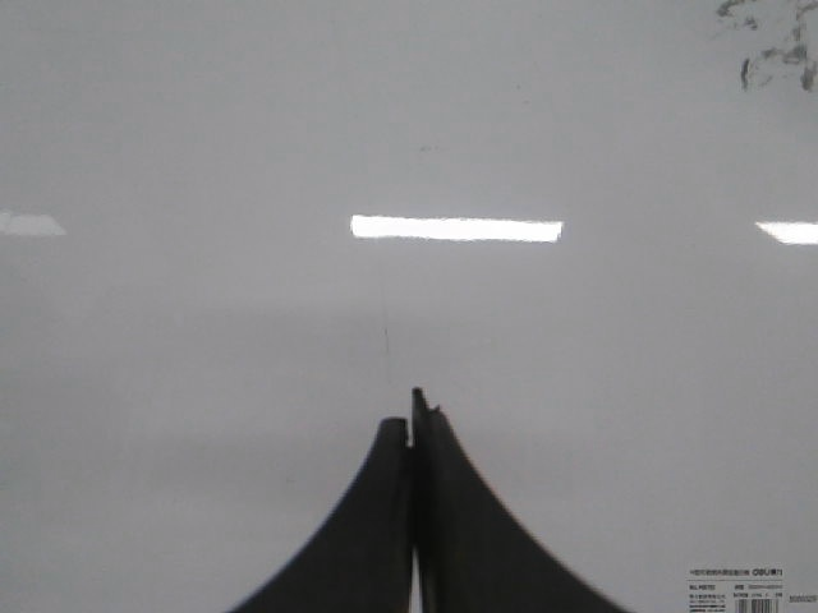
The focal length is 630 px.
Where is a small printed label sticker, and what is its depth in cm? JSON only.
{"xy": [752, 590], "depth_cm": 30.2}
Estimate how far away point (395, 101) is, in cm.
31.3
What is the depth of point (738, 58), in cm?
31.3
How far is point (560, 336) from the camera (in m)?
0.311
